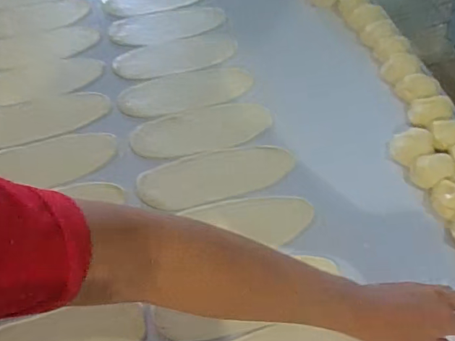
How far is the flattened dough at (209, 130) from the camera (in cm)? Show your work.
Opposite edges: (130, 145), (270, 118)
True span: about 22.9 cm
Apparent span = sqrt((270 - 130)^2 + (145 - 118)^2) = 143 px
Focal length: about 430 px
Depth = focal length * true span / apparent span = 430 * 22.9 / 143 = 68.9 cm
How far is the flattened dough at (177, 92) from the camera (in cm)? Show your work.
Opposite edges: (118, 105), (251, 78)
True span: about 23.5 cm
Apparent span = sqrt((251 - 118)^2 + (105 - 78)^2) = 136 px
Depth = focal length * true span / apparent span = 430 * 23.5 / 136 = 74.3 cm
